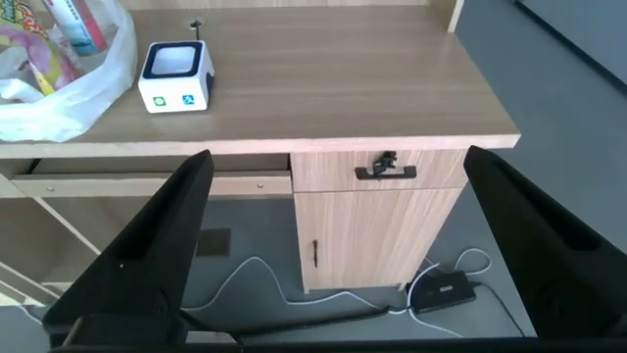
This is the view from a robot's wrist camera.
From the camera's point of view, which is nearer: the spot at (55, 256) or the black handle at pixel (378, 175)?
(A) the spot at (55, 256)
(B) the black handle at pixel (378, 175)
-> (B)
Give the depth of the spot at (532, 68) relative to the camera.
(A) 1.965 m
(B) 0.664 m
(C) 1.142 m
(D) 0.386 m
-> (A)
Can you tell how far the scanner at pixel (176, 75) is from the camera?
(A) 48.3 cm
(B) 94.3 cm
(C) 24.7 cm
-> (A)
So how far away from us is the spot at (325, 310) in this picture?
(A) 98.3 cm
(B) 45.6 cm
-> (A)
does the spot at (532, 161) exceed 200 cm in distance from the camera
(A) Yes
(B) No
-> (B)
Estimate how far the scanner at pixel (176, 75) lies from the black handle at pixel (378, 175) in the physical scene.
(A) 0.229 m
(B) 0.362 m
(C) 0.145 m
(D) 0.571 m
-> (B)
